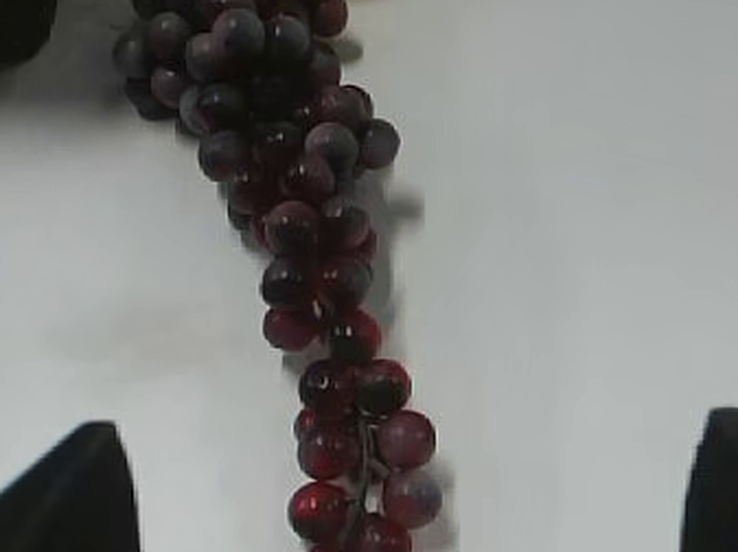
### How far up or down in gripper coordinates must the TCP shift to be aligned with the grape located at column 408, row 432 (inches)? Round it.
5 inches down

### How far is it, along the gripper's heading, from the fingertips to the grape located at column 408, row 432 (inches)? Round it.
around 8 inches

